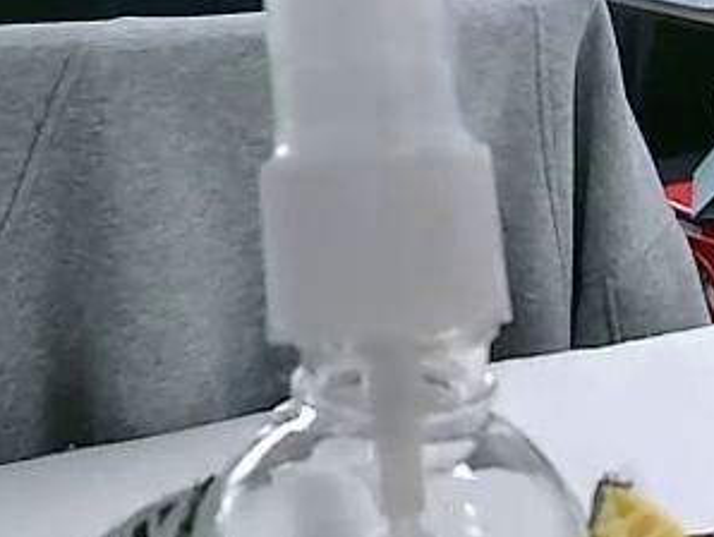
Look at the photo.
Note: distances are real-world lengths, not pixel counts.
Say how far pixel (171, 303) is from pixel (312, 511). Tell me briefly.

The 3D distance between pixel (171, 303) and pixel (312, 511) comes to 38.9 centimeters.

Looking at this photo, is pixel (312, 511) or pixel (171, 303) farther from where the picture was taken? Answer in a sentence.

Of pixel (312, 511) and pixel (171, 303), the more distant from the viewpoint is pixel (171, 303).

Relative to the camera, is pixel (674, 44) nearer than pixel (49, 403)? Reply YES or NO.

NO

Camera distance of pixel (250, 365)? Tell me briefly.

In camera coordinates, pixel (250, 365) has a depth of 51.4 centimeters.

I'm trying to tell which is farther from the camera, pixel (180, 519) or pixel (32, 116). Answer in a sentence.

In terms of distance to the camera, between pixel (180, 519) and pixel (32, 116) the larger belongs to pixel (32, 116).

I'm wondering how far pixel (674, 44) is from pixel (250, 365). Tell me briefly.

From pixel (250, 365) to pixel (674, 44) it is 157.1 centimeters.

